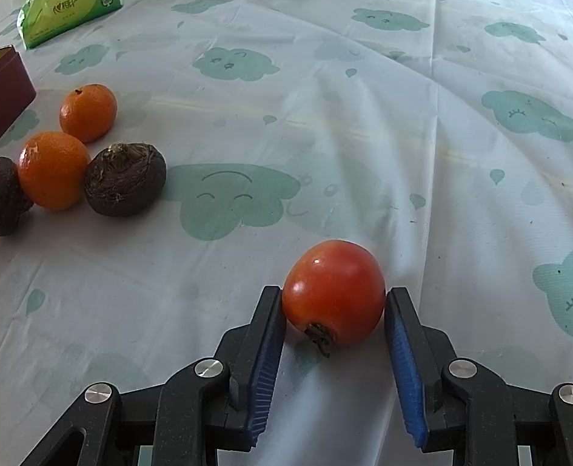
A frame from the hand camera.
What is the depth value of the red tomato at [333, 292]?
Approximately 4.1 inches.
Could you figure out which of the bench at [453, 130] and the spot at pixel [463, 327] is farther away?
My answer is the bench at [453, 130].
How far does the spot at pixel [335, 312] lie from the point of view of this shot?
The camera is 4.1 inches from the spot at pixel [335, 312].
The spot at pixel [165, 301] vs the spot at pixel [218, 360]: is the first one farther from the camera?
yes
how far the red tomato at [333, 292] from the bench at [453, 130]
They're about 4.9 inches apart.
